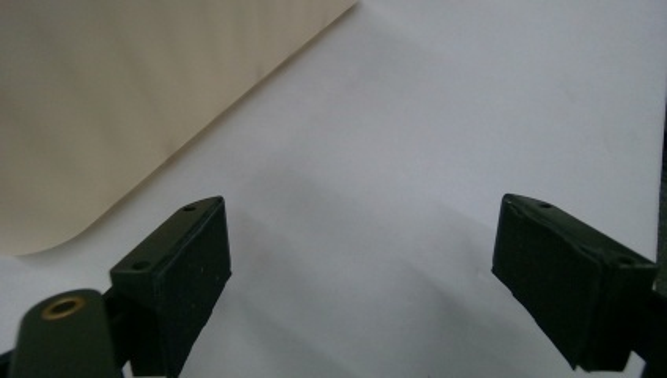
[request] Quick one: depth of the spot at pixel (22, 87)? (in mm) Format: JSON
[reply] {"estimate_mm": 74}
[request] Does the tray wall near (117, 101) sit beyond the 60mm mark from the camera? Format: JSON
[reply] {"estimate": true}
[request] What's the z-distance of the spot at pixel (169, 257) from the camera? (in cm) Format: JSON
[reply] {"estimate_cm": 6.7}
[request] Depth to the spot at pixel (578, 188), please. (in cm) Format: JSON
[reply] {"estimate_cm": 15.1}
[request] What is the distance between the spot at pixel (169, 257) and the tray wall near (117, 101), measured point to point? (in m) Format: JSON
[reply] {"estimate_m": 0.057}
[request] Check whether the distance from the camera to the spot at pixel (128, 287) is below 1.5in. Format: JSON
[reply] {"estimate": false}
